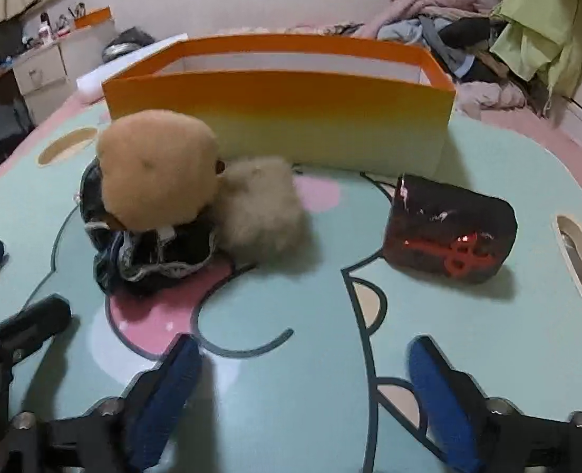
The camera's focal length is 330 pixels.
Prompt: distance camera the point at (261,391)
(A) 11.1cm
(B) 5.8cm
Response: (A)

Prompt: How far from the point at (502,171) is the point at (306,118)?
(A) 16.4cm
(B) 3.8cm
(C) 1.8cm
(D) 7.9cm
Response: (A)

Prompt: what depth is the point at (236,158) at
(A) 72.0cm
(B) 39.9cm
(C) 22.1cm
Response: (C)

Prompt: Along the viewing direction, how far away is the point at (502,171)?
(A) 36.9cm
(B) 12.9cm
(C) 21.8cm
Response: (C)

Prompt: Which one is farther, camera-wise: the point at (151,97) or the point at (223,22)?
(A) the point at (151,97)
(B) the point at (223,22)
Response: (B)

